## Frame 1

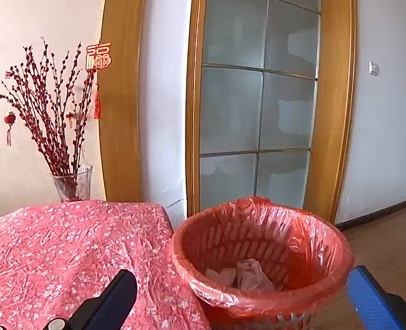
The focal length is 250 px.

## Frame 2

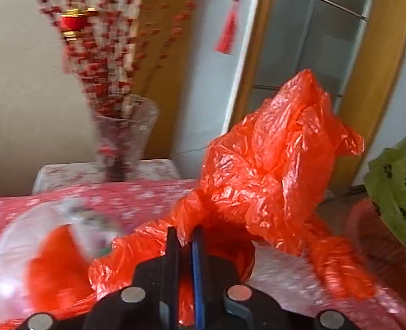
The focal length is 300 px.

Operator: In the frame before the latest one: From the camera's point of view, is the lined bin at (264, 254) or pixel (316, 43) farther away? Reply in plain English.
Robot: That would be pixel (316, 43).
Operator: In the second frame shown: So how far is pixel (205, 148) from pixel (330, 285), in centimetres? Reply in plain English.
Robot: roughly 81.1 centimetres
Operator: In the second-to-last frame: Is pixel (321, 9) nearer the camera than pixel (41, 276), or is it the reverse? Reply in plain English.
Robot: Pixel (41, 276) is the nearer one.
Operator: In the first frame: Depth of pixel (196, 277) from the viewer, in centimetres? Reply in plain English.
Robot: The depth is 28.9 centimetres.
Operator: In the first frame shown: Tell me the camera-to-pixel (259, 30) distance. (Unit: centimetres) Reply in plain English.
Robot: Depth: 136.5 centimetres.
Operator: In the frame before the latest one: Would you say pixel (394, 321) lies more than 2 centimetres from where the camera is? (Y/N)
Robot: Y
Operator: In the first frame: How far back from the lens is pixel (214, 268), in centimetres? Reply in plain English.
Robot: About 48.3 centimetres.
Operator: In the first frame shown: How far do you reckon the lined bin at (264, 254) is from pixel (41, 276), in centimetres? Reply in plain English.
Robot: Somewhere around 43.8 centimetres.
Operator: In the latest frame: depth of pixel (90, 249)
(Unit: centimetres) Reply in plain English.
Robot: Close to 22.7 centimetres.
